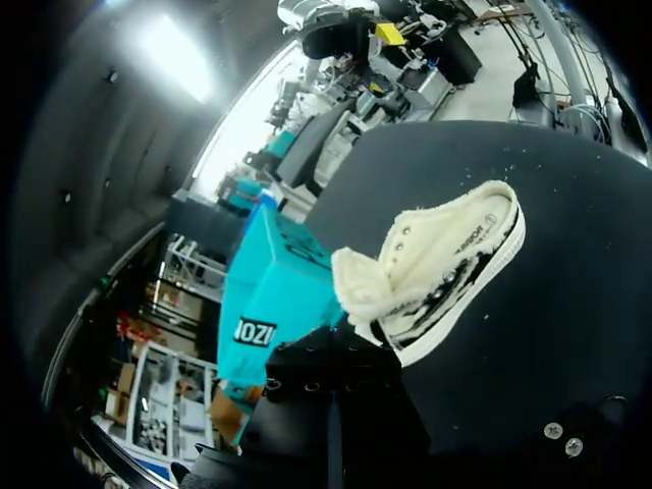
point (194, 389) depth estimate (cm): 147
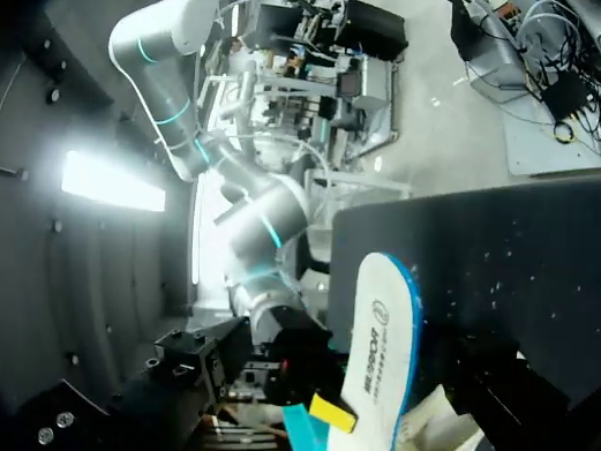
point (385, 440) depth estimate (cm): 10
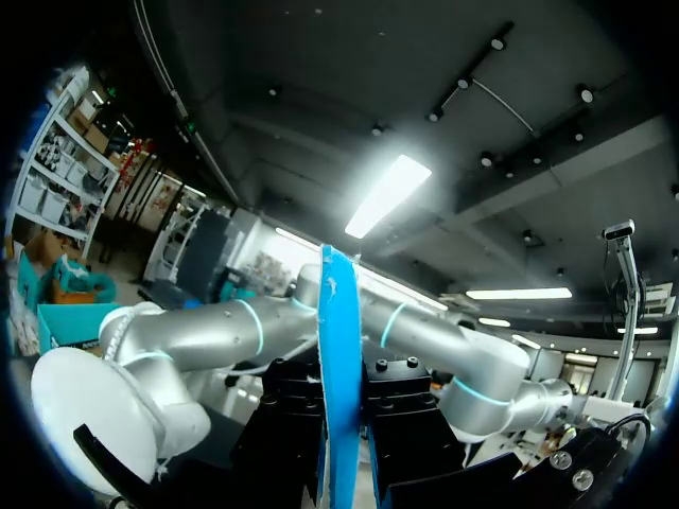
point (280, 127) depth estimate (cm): 247
